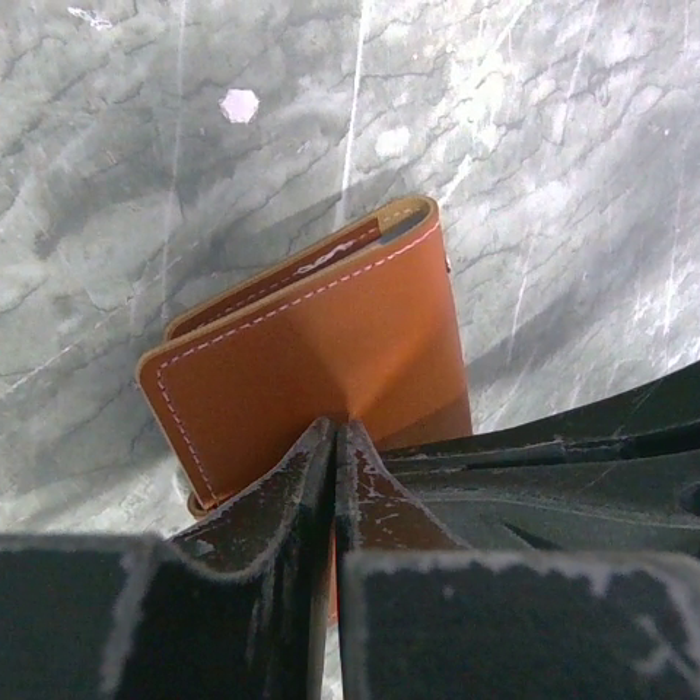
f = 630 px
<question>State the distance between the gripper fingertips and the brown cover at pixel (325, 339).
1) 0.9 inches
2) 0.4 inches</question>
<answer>1)</answer>
